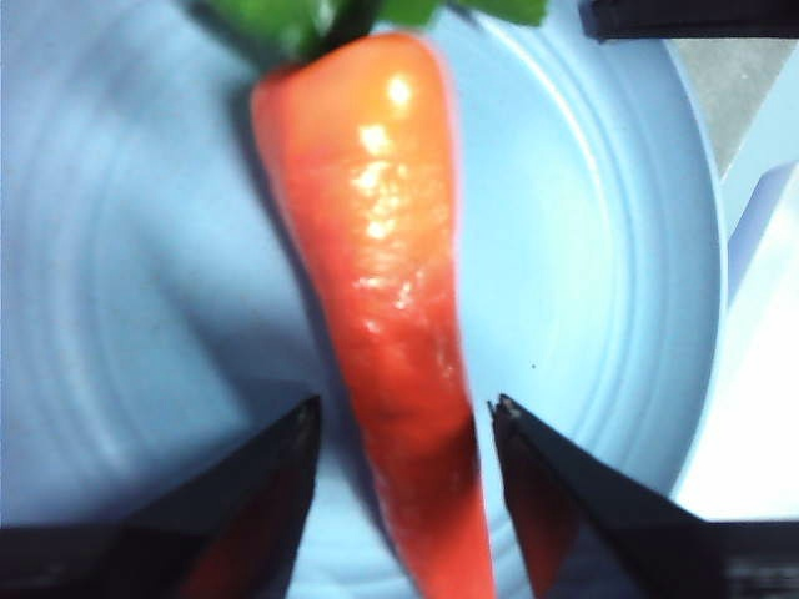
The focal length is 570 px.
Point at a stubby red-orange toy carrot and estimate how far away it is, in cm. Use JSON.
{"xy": [386, 312], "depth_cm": 12.4}
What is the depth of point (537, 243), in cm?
18.5
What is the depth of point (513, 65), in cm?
18.0
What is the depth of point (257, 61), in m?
0.150
